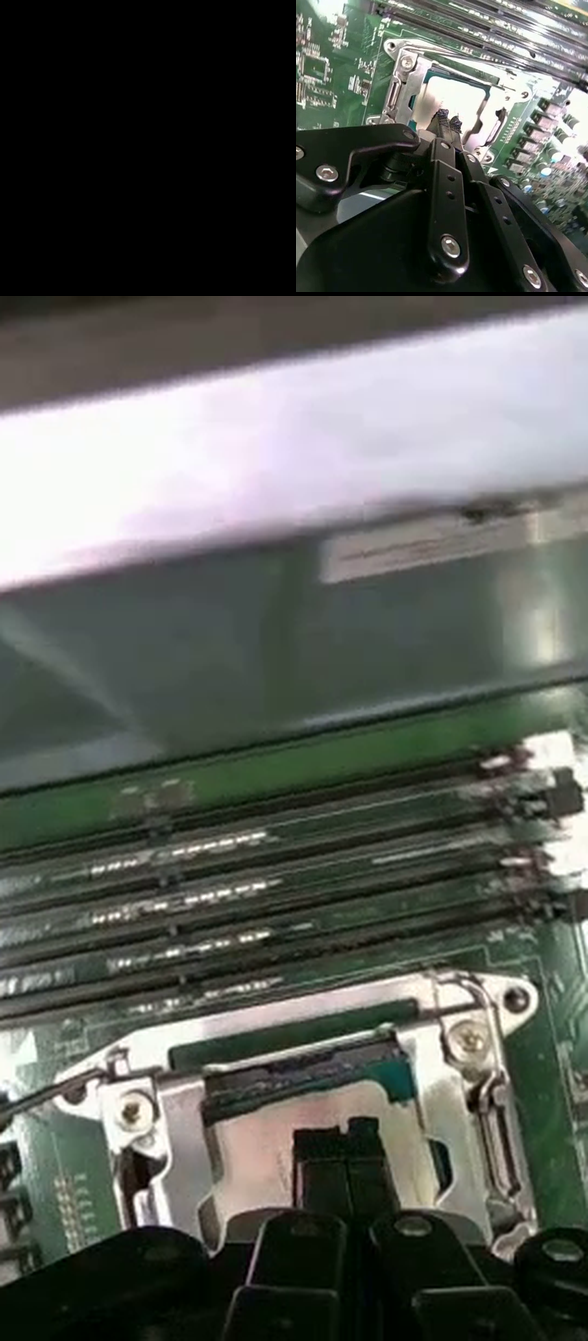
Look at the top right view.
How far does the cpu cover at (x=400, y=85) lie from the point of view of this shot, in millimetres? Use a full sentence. The z-distance from the camera to the cpu cover at (x=400, y=85) is 157 millimetres.
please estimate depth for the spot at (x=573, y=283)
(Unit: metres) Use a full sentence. The spot at (x=573, y=283) has a depth from the camera of 0.078 metres.
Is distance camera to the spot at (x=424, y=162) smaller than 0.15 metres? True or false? true
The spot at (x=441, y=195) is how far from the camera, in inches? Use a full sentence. The estimated depth of the spot at (x=441, y=195) from the camera is 3.1 inches.
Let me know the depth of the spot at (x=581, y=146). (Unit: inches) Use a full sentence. Along the camera's viewing axis, the spot at (x=581, y=146) is 7.6 inches out.
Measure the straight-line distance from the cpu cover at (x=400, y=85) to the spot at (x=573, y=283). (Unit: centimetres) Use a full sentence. distance from the cpu cover at (x=400, y=85) to the spot at (x=573, y=283) is roughly 13.3 centimetres
